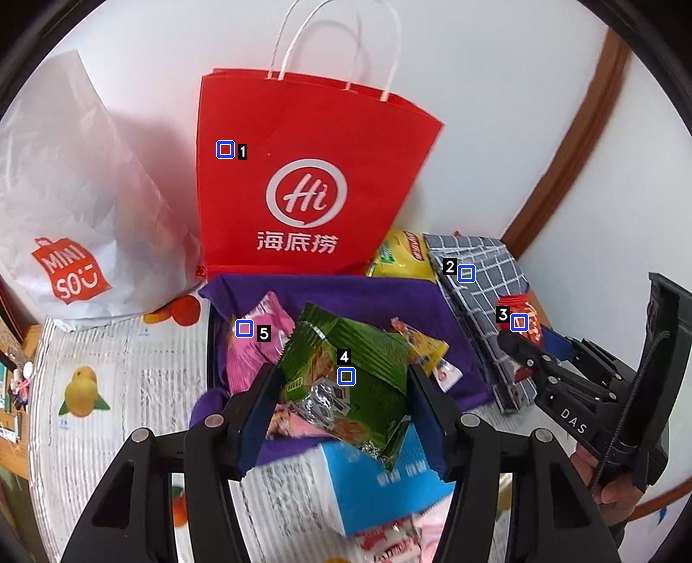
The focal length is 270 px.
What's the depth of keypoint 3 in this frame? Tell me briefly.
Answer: Maybe 0.175 metres.
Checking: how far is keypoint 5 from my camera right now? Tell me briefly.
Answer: About 0.244 metres from the camera.
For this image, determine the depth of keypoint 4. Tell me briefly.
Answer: That's 0.095 metres.
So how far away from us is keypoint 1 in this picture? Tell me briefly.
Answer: About 0.192 metres from the camera.
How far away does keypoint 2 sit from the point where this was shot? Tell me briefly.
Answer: Approximately 0.462 metres.
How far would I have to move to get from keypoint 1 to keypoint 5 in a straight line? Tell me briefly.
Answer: Around 0.170 metres.
